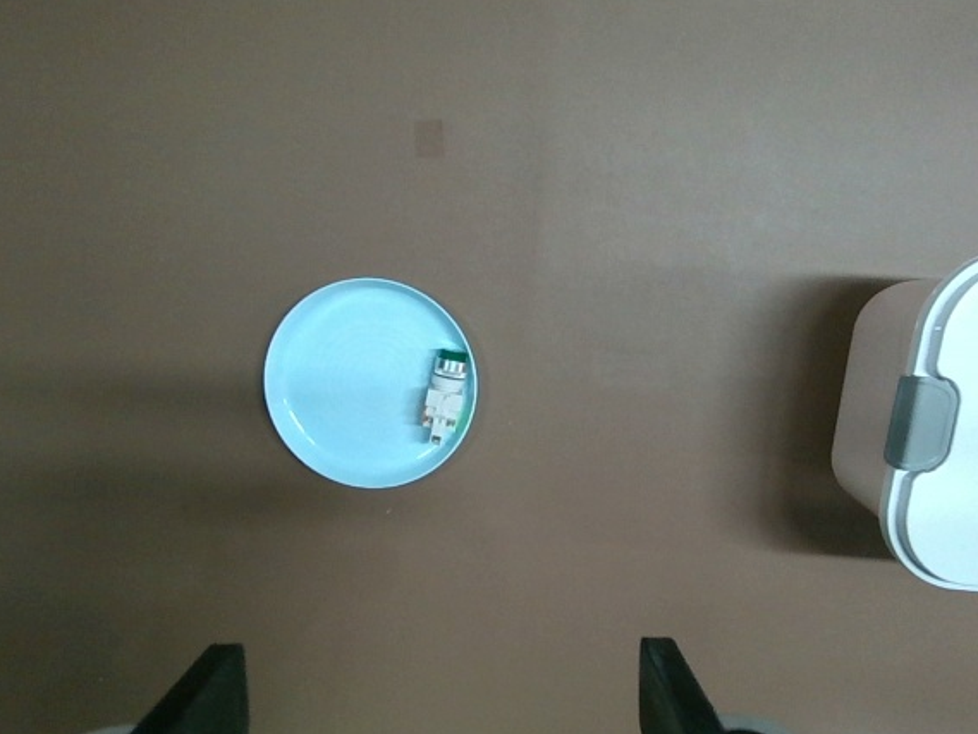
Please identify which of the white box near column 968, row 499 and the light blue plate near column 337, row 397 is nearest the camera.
The white box is closer to the camera.

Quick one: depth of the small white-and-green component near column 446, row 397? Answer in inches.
About 22.1 in from the camera.

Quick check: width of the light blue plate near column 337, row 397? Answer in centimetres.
I'd estimate 18.6 cm.

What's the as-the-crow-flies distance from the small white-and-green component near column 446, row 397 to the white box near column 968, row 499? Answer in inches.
15.3 in

